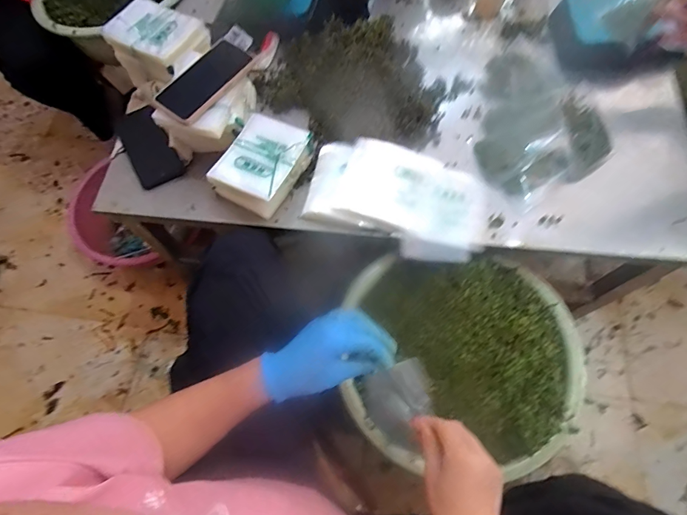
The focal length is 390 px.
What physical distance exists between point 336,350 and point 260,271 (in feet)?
0.915

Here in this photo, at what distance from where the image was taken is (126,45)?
0.706 m

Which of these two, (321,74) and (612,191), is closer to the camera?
(612,191)

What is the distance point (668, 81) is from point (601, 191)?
1.048ft

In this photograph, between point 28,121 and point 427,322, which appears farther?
point 28,121

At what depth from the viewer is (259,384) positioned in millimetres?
430

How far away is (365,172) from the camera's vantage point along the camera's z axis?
65.4 cm

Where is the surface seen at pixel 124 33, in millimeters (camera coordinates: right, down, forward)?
(-397, -406, 703)

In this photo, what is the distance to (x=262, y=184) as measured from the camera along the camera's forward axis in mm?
602

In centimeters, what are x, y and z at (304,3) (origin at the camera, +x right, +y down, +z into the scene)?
(-8.1, -52.5, 81.8)

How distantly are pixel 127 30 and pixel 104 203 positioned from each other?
314 millimetres

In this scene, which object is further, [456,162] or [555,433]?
[456,162]

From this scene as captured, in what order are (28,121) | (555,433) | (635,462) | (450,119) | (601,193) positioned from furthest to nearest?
(28,121), (635,462), (450,119), (601,193), (555,433)

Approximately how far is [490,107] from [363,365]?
558 mm

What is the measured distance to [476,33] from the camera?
2.756 feet

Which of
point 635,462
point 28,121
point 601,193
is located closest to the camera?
point 601,193

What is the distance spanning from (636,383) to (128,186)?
1.218 metres

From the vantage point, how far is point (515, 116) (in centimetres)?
68.5

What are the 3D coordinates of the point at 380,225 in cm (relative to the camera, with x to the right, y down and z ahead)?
(5.9, -4.9, 62.2)

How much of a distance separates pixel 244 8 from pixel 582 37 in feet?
2.197

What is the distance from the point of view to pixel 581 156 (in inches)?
25.63

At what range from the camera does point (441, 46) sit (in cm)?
81.8

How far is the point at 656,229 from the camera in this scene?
2.015 feet
